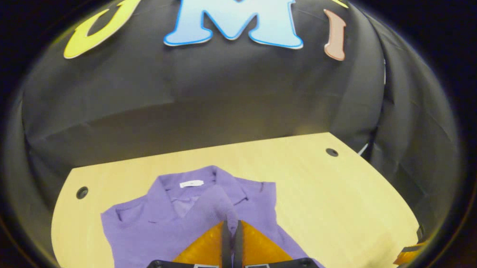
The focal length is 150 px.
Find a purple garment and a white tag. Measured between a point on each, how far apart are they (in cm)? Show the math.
Purple garment: at (152, 225), depth ≈ 24.9 cm
White tag: at (192, 183), depth ≈ 35.6 cm
Offset across the image ≈ 10.6 cm
Depth offset = 35.6 − 24.9 = 10.7 cm
Straight-line distance = √(offset across the image² + depth offset²) = √(10.6² + 10.7²) = 15.1 cm
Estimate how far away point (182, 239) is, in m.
0.218
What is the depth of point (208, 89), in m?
0.366
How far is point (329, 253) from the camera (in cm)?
17.8
